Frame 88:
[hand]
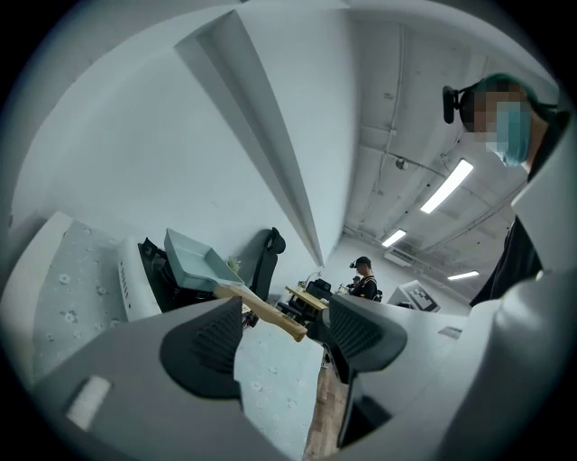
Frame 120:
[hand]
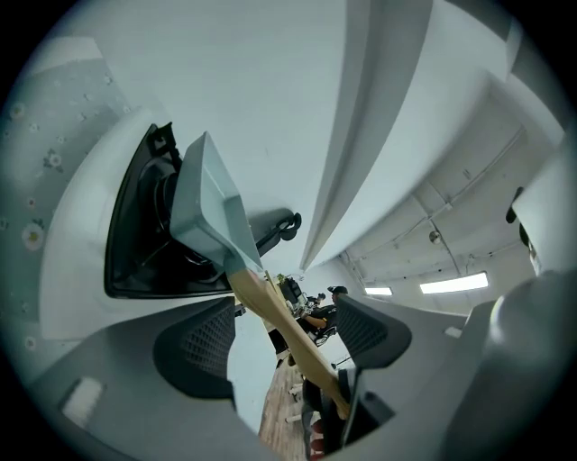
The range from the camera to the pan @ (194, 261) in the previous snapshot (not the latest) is 1.0 ft.
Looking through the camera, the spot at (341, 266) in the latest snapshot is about 15.1 ft away.
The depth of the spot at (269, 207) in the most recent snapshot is 2.5 ft.
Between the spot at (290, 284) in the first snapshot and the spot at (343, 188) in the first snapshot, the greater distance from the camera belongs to the spot at (290, 284) in the first snapshot.
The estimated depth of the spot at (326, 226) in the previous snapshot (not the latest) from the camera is 6.5 ft.
